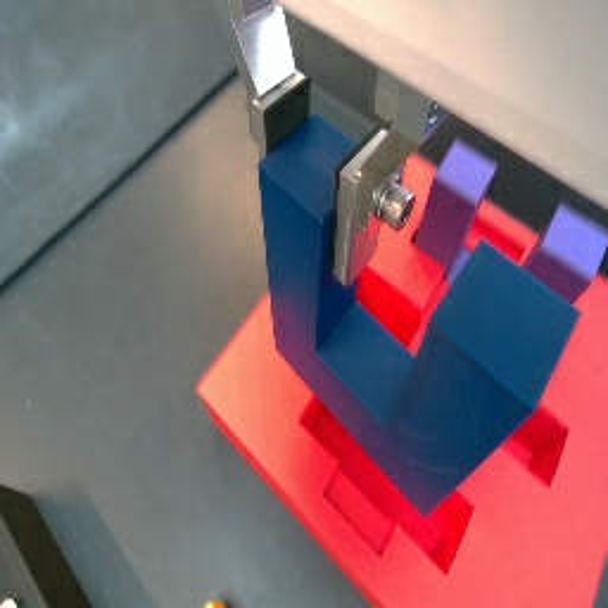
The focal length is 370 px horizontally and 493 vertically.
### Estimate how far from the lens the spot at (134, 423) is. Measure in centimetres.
Close to 29.2 cm.

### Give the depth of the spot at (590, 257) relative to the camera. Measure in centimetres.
I'd say 20.9 cm.

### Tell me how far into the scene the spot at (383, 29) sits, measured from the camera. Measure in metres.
The camera is 0.074 m from the spot at (383, 29).

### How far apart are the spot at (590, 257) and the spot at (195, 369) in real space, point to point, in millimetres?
Looks like 277 mm.

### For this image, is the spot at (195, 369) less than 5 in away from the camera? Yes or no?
no

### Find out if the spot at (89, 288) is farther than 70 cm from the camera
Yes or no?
no

